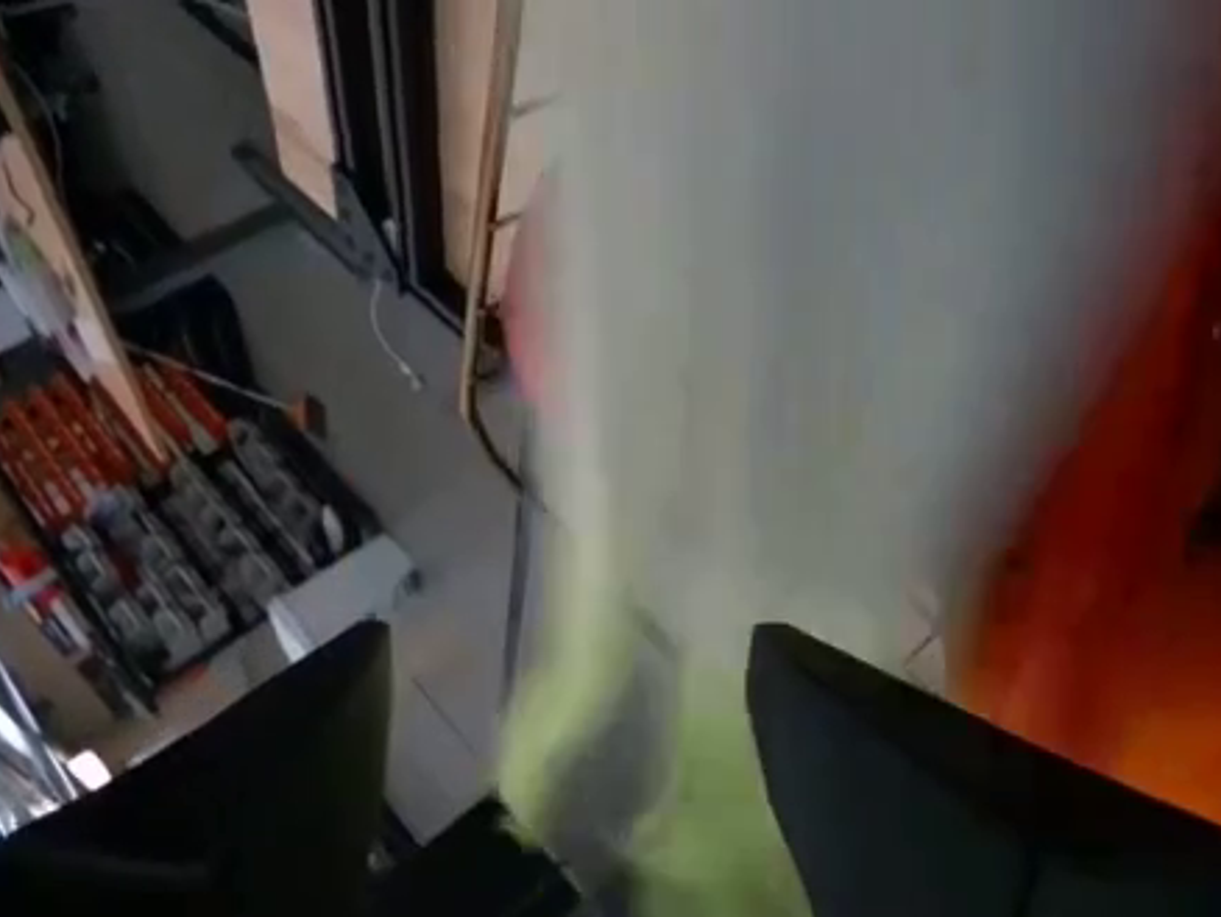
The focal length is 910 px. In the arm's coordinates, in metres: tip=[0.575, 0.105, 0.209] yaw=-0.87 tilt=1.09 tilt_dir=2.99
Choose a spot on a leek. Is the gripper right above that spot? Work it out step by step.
Leek: pixel (779, 419)
Spot straight below the gripper: (1009, 384)
Error right in the image ~ -0.023 m
Error up in the image ~ -0.018 m
Image right, in the arm's axes = (cos(yaw), sin(yaw)) = (cos(-0.87), sin(-0.87)) = (0.645, -0.764)
Image up, in the arm's axes = (-sin(yaw), cos(yaw)) = (0.764, 0.645)
Move = error right * image right + error up * image up = -0.023 * (0.645, -0.764) + (-0.018) * (0.764, 0.645) = (-0.029, 0.006) m
Target = tip + move = (0.575, 0.105) + (-0.029, 0.006) = (0.546, 0.111) m
Distance to move = sqrt((-0.029)**2 + 0.006**2) = 0.030 m
Lined up (within 0.02 m)? 0.030 >= 0.02, so no
